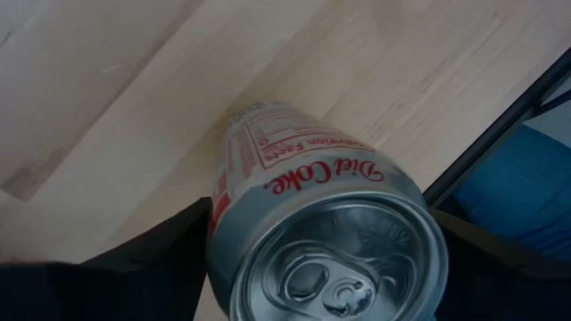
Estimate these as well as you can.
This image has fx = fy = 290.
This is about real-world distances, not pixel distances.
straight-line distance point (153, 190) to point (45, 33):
9.6 cm
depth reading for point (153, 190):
17.9 cm
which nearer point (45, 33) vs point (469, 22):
point (45, 33)
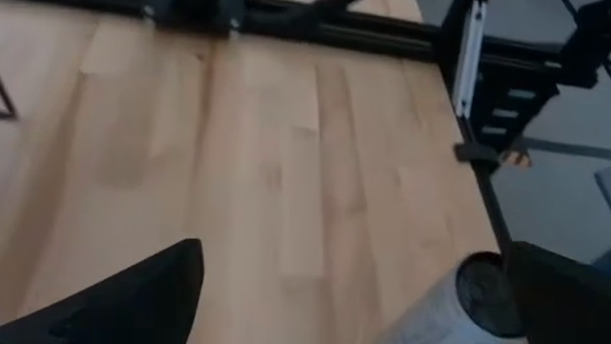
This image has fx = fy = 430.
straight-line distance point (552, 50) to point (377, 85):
33.0 cm
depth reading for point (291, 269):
40.0 cm
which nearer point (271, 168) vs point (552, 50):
point (271, 168)
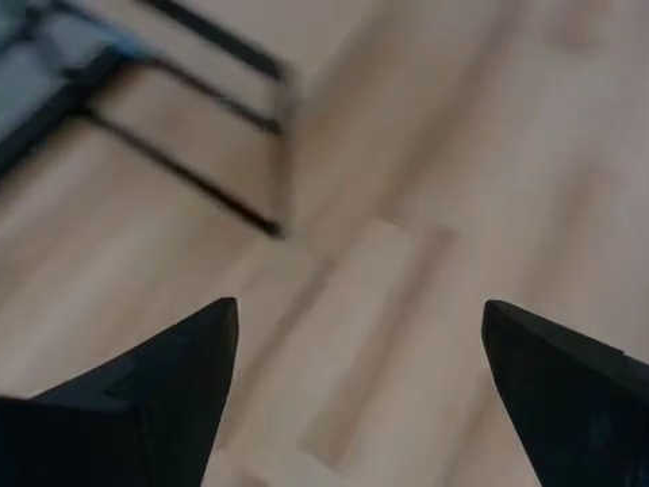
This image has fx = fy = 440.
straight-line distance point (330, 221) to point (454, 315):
12.1 cm
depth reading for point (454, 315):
33.1 cm
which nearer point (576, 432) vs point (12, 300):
point (576, 432)
